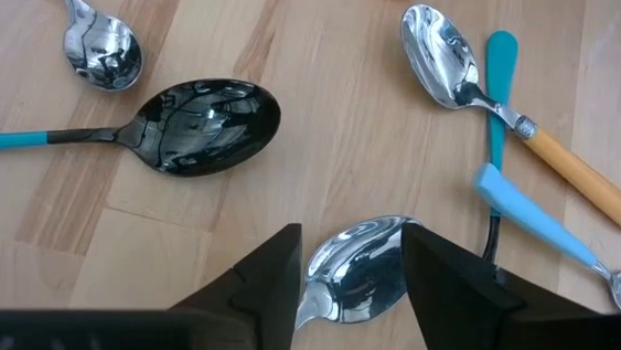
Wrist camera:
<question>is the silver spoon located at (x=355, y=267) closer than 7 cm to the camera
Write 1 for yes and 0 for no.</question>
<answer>0</answer>
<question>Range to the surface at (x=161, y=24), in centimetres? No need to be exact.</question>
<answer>17</answer>
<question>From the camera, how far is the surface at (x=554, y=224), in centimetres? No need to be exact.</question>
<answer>18</answer>
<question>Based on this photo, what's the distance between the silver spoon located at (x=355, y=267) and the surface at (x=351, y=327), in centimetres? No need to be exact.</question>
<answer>3</answer>
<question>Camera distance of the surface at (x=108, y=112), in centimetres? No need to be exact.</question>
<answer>16</answer>
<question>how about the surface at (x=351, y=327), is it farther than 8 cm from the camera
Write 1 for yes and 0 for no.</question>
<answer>1</answer>
